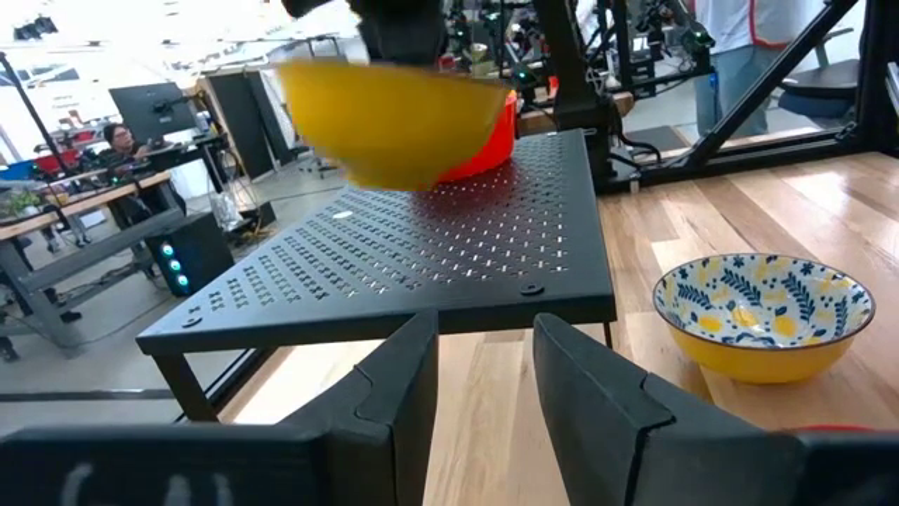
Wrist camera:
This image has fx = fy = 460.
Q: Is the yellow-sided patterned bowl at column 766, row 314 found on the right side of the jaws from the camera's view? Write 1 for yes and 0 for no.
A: 1
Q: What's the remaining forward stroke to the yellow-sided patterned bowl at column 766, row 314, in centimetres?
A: 21
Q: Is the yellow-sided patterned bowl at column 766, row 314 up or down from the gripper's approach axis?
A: down
